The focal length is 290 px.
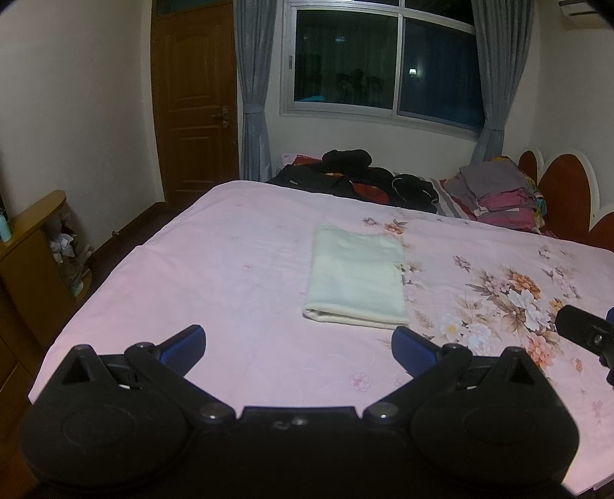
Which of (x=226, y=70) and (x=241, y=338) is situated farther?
(x=226, y=70)

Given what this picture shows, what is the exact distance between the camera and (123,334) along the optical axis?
15.39 inches

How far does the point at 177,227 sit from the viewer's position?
2.216 ft

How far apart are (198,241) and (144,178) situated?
2.325m

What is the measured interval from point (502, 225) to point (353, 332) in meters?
1.516

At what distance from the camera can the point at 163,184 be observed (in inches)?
101.13

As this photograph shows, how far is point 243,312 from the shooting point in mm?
474

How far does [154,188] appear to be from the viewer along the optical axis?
2.596 meters

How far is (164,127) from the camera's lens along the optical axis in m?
2.229

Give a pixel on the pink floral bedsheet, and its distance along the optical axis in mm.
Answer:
(230,269), 564 mm

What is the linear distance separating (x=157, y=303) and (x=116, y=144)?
224.8 centimetres

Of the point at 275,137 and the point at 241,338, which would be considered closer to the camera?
the point at 241,338

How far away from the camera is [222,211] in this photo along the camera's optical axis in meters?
0.760

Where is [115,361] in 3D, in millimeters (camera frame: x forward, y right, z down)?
(79, -64, 35)

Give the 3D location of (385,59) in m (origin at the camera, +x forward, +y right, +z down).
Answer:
(1.729, 0.657, -1.547)

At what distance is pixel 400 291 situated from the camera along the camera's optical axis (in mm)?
533

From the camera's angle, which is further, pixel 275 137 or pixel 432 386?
pixel 275 137

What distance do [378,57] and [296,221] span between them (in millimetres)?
1864

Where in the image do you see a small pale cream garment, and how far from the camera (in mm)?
[357,286], 531 mm
